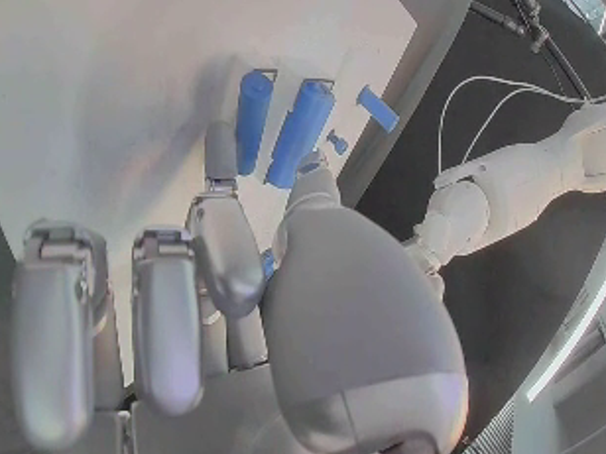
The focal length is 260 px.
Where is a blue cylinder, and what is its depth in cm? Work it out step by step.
Location: (315, 103)
Edge pixels: (282, 126), (316, 142)
Size in pixels = √((316 − 282)² + (142 − 126)²) = 38 px
True size ≈ 2.3 cm
Distance = focal length × true size ÷ size in pixels = 260 × 2.3 ÷ 38 = 15.7 cm
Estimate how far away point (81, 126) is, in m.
0.08
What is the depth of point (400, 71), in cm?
33.0
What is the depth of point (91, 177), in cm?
9.9
